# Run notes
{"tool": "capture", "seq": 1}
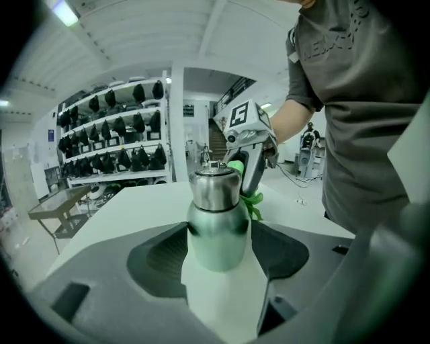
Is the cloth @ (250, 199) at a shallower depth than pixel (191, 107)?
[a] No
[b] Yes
b
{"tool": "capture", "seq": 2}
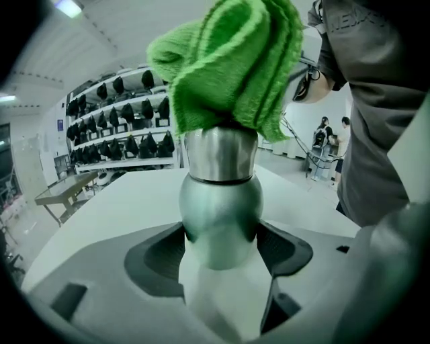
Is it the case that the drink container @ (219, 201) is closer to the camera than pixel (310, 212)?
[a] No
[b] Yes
b
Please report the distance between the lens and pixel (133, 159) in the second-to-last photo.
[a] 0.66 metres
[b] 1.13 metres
b
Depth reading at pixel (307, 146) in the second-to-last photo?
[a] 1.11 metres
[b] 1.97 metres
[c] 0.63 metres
b
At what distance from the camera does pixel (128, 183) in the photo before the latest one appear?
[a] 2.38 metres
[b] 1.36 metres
b
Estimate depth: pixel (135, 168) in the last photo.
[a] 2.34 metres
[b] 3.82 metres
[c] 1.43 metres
c
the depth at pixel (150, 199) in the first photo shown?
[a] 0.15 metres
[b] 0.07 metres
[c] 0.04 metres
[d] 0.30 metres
d
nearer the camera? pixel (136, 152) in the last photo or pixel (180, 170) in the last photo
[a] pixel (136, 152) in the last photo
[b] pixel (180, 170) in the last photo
b
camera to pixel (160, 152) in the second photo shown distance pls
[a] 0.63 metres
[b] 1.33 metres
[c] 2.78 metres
b
